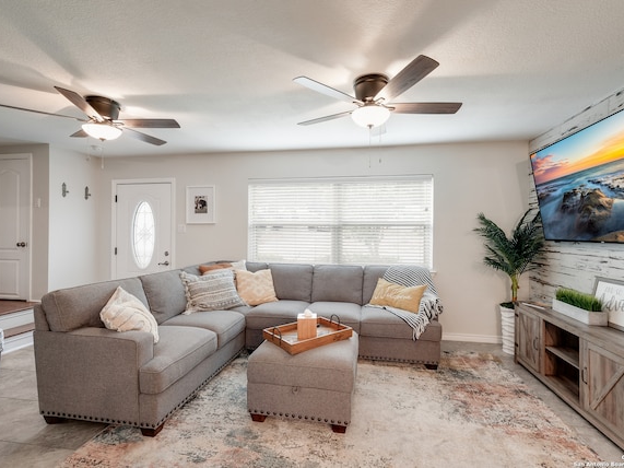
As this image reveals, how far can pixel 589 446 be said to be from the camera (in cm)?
189

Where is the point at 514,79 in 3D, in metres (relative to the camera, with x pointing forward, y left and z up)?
(2.25, -1.50, 1.15)

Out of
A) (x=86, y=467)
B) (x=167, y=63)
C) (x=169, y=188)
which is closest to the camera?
(x=86, y=467)

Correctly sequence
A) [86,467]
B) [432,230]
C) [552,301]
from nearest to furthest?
[86,467] → [552,301] → [432,230]

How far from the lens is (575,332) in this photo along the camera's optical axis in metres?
2.25

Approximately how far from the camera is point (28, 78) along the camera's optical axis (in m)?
2.34

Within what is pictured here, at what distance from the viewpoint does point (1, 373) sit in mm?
2884

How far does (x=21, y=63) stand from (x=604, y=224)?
4.44m

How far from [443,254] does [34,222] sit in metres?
5.58

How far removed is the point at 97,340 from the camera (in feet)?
6.71

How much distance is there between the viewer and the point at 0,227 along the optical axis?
4493 millimetres

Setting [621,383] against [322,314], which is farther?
[322,314]

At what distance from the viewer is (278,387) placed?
83.1 inches

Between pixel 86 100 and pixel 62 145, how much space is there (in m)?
2.35

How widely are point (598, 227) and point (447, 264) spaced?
1637 mm

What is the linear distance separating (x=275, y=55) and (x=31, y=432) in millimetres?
2936

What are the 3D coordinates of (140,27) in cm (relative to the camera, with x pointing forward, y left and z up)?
(177, 97, 117)

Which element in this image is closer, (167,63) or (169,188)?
(167,63)

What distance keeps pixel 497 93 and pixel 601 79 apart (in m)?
0.68

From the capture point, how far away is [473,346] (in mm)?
3670

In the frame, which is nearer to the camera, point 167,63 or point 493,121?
point 167,63

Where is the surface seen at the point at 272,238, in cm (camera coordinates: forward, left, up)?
(447, 57, -7)

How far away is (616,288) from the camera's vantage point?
7.56 feet
